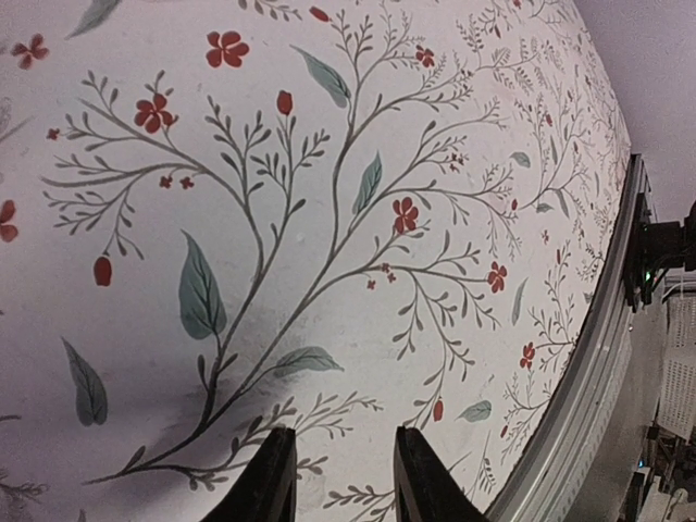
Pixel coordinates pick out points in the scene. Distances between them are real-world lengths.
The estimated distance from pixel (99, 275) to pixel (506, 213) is 19.7 cm.
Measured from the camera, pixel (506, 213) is 19.7 cm away.
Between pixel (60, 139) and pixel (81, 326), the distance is 5.4 cm.
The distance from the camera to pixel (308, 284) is 12.6 cm.
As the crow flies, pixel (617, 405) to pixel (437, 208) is 39.1 cm.
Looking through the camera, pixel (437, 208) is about 16.4 cm away.
